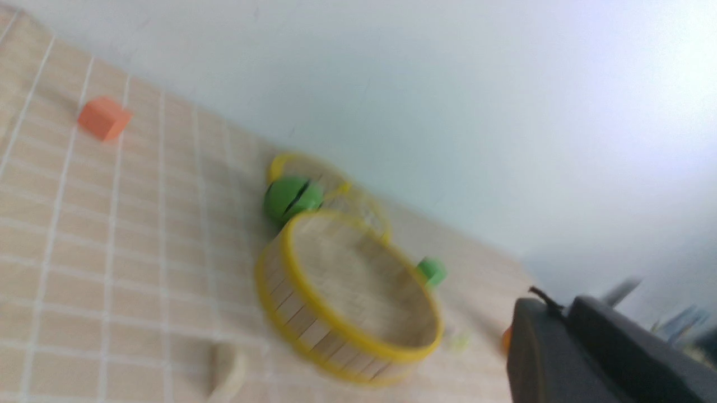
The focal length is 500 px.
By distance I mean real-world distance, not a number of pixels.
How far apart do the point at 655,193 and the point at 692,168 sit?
81mm

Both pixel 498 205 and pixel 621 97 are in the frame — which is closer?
pixel 621 97

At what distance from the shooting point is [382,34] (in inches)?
27.81

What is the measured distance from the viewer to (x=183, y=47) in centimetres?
65.6

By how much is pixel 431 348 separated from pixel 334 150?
401 mm

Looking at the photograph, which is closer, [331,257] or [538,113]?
[331,257]

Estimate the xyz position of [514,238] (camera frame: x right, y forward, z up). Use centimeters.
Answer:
(31.5, 104.8, -6.2)

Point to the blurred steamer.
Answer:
(297, 313)

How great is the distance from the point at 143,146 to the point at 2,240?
0.644ft

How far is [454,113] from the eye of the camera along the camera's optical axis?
0.811m

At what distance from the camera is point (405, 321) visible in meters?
0.569

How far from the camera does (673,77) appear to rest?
0.857 m

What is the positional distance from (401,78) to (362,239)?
0.898 feet

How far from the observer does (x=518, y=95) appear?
0.816 meters

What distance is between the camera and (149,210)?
493mm

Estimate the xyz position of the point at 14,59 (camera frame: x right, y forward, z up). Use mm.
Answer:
(-356, 518, 153)

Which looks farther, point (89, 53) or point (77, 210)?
point (89, 53)

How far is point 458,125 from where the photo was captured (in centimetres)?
82.9
